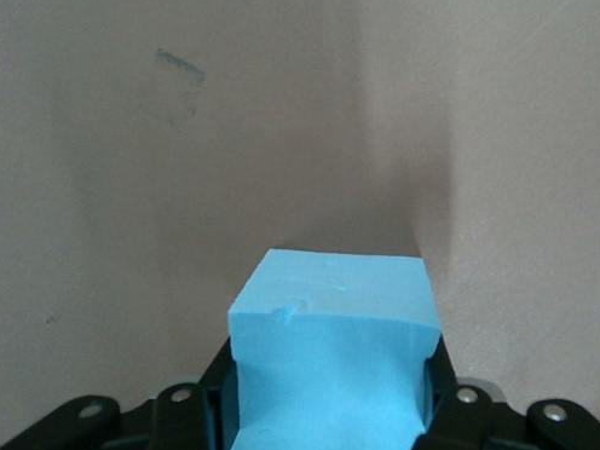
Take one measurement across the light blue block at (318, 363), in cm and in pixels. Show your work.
Actual size: about 5.1 cm
Edges: (237, 363), (423, 365)
Size in the image = sqrt((423 - 237)^2 + (365 - 363)^2) = 186 px
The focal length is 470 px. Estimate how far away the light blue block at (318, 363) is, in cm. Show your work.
Distance from the camera = focal length * actual size / size in the image = 470 * 5.1 / 186 = 12.9 cm
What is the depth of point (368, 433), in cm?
13.2
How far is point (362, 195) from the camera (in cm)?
18.1
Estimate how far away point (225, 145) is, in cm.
17.9
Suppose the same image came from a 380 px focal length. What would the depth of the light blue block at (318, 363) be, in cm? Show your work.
Distance from the camera = focal length * actual size / size in the image = 380 * 5.1 / 186 = 10.4 cm
